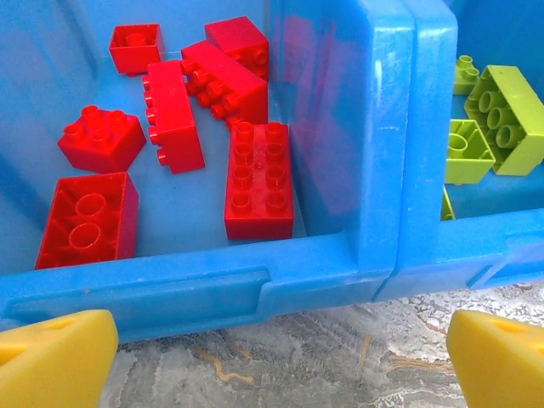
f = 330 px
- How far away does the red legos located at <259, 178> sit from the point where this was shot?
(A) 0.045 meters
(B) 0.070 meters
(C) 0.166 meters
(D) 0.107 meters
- (C) 0.166 meters
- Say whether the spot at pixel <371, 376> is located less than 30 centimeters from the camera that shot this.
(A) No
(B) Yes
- (B) Yes
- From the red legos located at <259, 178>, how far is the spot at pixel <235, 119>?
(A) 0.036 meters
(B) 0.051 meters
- (B) 0.051 meters
